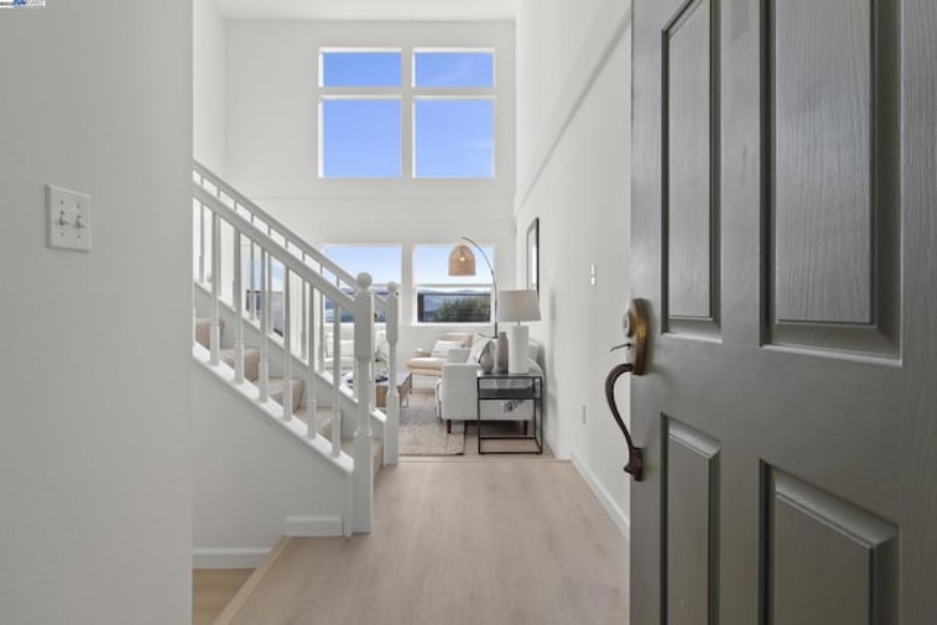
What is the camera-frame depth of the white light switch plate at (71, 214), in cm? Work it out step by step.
Opposite edges: (69, 189), (69, 250)
True span parallel to the image plane ≈ 12.4 cm
Span in pixels = 250 − 189 = 61 px
Focal length ≈ 560 px
Depth = focal length × true span ÷ span in pixels = 560 × 12.4 ÷ 61 = 113.8 cm
